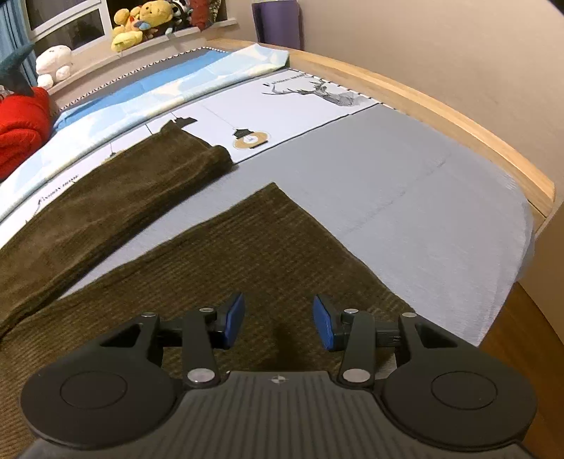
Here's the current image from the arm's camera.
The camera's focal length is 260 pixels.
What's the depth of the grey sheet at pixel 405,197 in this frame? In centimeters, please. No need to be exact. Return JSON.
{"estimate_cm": 30}
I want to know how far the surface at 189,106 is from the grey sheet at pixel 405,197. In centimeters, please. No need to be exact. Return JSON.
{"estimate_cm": 52}
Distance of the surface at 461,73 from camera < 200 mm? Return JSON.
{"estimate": false}
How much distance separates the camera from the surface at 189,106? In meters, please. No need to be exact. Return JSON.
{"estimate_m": 0.55}
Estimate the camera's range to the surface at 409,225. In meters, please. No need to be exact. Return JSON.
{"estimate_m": 0.27}
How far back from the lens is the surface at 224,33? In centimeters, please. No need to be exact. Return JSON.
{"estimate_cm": 105}
